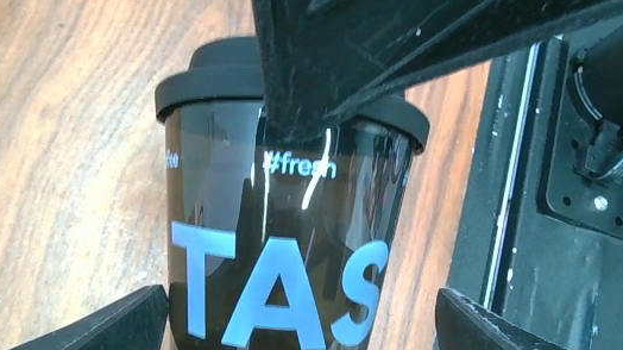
Tell me how far the end effector's fingertips are from the dark round cup near x=282, y=224. Round it. Reply in plain English.
The gap between the jaw tips and the dark round cup near x=282, y=224 is about 0.04 meters.
Estimate the distance between the fingertips and the black lid near x=224, y=72. Round it. Reply in plain English.
The Euclidean distance from the gripper fingertips to the black lid near x=224, y=72 is 0.07 meters.
